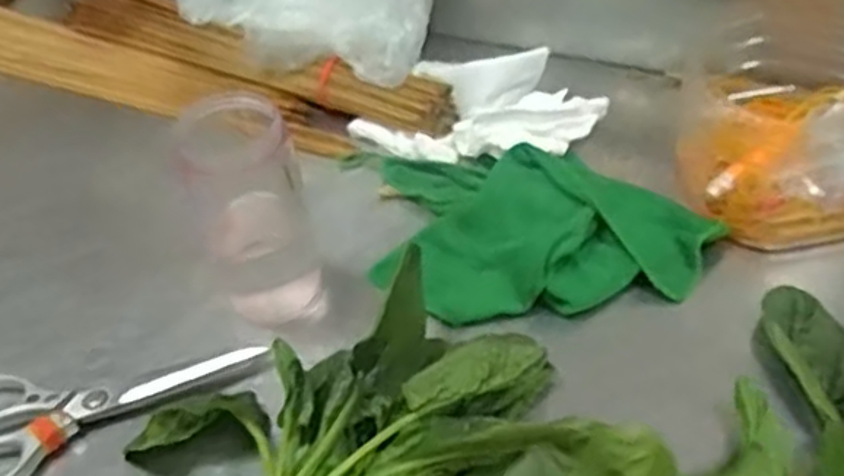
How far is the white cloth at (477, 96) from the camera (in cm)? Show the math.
Edges: (348, 125), (609, 104)
Actual size ~ 19.9 cm
Size in the image = sqrt((609 - 348)**2 + (125 - 104)**2) = 262 px
Focal length ~ 900 px
Depth = focal length * actual size / size in the image = 900 * 19.9 / 262 = 68.4 cm
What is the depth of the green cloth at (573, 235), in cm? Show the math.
Edges: (422, 260), (725, 228)
Actual size ~ 20.3 cm
Size in the image = sqrt((725 - 422)**2 + (260 - 228)**2) = 305 px
Depth = focal length * actual size / size in the image = 900 * 20.3 / 305 = 59.9 cm
